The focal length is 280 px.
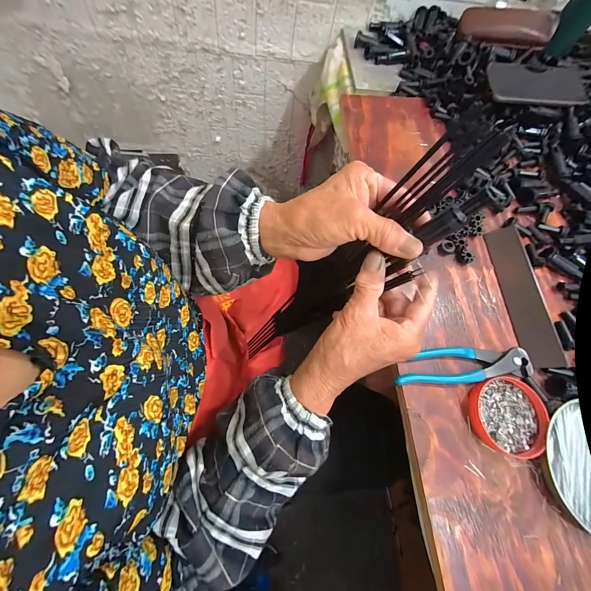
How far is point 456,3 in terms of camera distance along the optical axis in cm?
57.5

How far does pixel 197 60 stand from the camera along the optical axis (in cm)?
62.9

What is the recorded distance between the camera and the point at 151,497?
0.631 feet

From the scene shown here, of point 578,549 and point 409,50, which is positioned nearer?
point 578,549

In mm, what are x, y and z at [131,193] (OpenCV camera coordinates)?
(-148, -92, 251)

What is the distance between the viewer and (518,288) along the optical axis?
0.374 metres

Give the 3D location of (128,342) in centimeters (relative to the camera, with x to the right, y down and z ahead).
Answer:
(-11.3, 3.2, 18.8)

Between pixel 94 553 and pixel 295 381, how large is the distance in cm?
15.8

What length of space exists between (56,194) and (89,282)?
0.056 m

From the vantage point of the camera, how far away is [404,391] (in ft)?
1.022

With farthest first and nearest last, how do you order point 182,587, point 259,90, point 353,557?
point 353,557
point 259,90
point 182,587

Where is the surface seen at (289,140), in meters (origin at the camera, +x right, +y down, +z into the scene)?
(-0.018, -0.474, 0.846)

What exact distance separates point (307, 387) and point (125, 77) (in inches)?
32.82

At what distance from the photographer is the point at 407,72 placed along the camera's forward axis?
21.30 inches

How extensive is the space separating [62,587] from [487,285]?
0.476m

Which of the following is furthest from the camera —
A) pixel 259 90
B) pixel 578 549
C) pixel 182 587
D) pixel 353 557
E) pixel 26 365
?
pixel 353 557

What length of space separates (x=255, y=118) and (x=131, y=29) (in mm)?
310

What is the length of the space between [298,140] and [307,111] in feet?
0.291

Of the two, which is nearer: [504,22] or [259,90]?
[504,22]

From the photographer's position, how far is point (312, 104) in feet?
2.359

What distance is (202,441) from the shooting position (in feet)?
0.960

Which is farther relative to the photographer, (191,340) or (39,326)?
(191,340)

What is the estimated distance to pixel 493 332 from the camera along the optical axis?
13.96 inches
